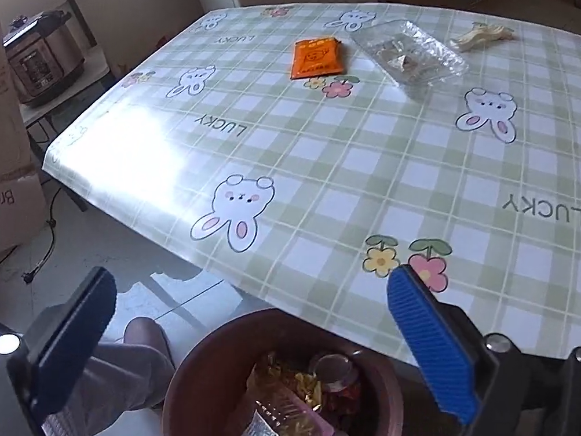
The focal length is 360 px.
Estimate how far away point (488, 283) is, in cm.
23.3
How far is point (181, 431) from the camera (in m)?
0.325
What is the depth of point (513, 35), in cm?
44.1
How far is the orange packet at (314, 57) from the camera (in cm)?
56.5
